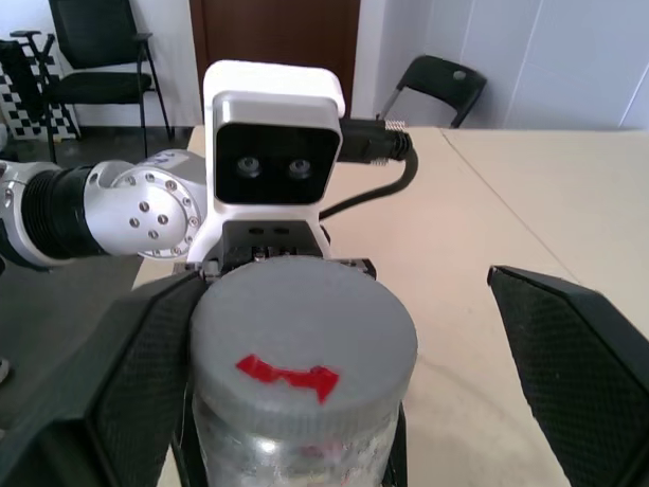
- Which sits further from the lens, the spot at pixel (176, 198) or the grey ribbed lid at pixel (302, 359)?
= spot at pixel (176, 198)
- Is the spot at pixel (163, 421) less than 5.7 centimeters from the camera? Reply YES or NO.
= NO
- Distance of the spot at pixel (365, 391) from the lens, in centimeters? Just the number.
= 7.2
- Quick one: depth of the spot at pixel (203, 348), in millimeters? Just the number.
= 78
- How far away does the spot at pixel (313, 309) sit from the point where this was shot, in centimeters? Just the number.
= 8.7
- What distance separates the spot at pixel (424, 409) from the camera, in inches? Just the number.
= 10.6
